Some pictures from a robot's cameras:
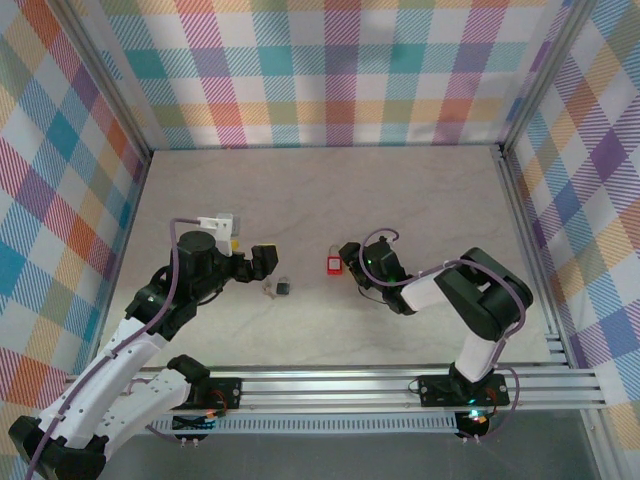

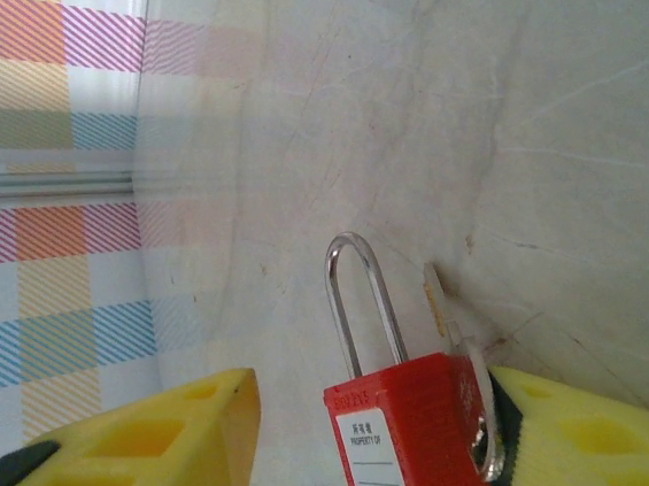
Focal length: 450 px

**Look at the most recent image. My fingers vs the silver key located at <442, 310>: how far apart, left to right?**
Right: 1.9 centimetres.

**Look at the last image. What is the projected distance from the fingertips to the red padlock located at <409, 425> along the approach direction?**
Approx. 0.5 centimetres.

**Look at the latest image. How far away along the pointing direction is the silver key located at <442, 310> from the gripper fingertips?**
Approx. 2.5 centimetres.

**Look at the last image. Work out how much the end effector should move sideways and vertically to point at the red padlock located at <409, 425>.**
Right: 1.0 centimetres; down: 1.7 centimetres.

